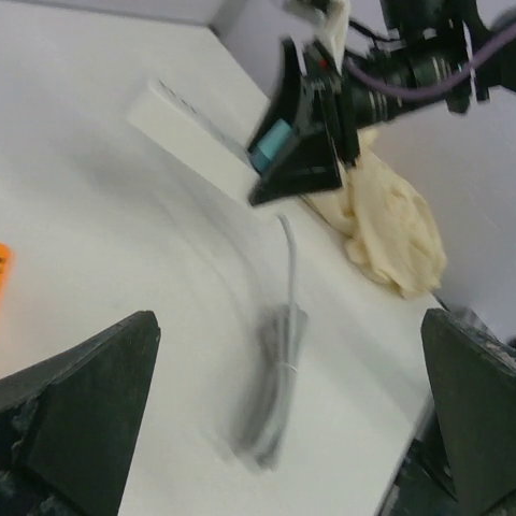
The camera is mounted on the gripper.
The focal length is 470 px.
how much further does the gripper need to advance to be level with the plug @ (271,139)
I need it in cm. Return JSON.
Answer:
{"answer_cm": 24.4}
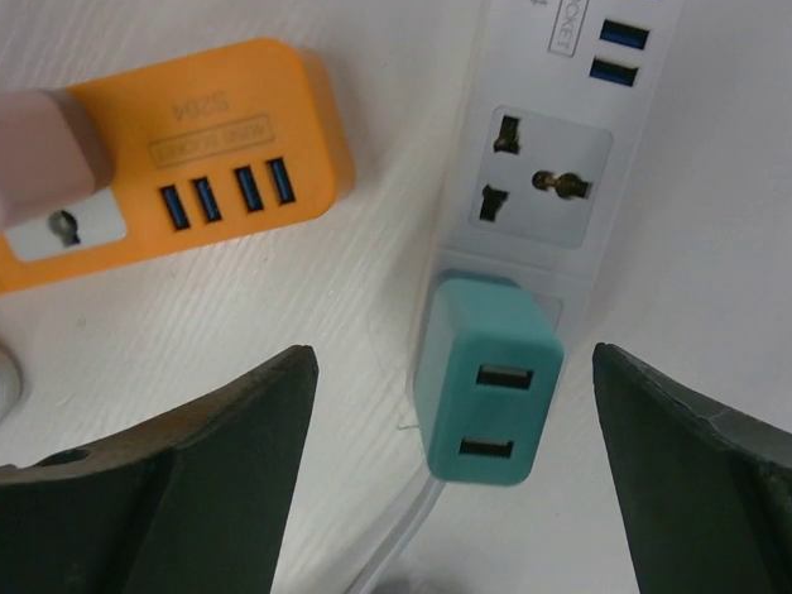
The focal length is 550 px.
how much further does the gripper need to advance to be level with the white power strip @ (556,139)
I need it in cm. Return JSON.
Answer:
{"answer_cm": 4.5}
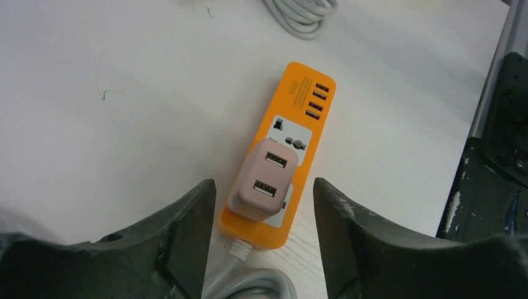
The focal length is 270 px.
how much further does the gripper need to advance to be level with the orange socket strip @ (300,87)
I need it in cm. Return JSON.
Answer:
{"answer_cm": 10.9}
